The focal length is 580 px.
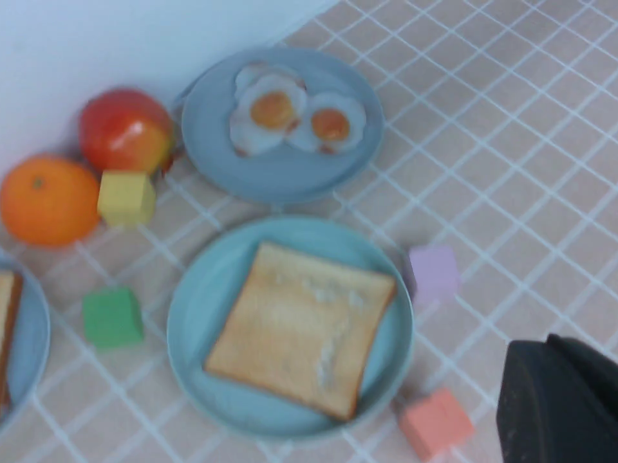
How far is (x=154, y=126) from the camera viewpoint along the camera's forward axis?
478 millimetres

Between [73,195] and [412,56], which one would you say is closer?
[73,195]

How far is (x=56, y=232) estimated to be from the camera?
1.528ft

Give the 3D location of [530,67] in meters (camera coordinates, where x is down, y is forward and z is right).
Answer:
(-0.180, 0.635, 0.242)

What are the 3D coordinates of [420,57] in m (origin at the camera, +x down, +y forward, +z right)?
(-0.192, 0.643, 0.123)

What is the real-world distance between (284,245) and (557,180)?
0.273 m

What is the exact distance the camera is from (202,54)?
1.822 ft

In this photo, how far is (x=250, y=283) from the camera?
1.493 ft

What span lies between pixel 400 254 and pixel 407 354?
0.105 meters

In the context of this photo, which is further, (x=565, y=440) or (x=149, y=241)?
(x=149, y=241)

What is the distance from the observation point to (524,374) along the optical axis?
10.2cm

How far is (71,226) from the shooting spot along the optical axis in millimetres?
470

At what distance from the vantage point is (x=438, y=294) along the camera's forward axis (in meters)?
0.459

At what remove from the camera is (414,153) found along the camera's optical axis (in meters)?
0.569

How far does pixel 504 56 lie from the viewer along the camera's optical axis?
2.118 ft

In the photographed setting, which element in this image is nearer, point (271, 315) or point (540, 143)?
point (271, 315)

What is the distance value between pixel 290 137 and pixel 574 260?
0.900 ft

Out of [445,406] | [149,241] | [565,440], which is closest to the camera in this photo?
[565,440]

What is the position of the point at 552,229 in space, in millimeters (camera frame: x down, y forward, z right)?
(-2, 523, 219)

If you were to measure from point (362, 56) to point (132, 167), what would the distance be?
295 millimetres

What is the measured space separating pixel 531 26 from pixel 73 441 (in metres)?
0.625

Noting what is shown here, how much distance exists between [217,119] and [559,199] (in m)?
0.331

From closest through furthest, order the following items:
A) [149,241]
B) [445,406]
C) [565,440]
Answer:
[565,440]
[445,406]
[149,241]
